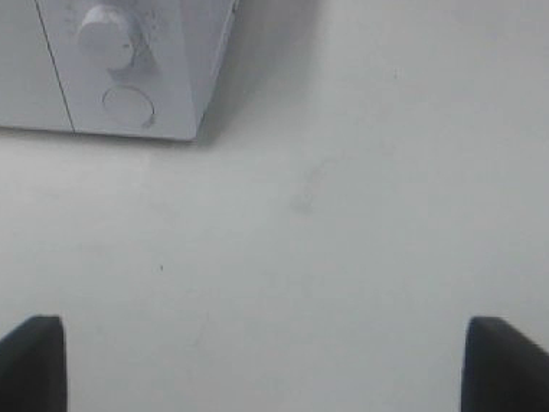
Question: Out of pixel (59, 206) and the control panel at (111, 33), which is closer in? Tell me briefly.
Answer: The control panel at (111, 33), I think.

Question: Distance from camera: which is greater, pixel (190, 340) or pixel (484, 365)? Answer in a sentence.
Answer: The more distant is pixel (190, 340).

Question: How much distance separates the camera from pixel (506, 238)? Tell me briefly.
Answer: Roughly 47.7 cm from the viewpoint.

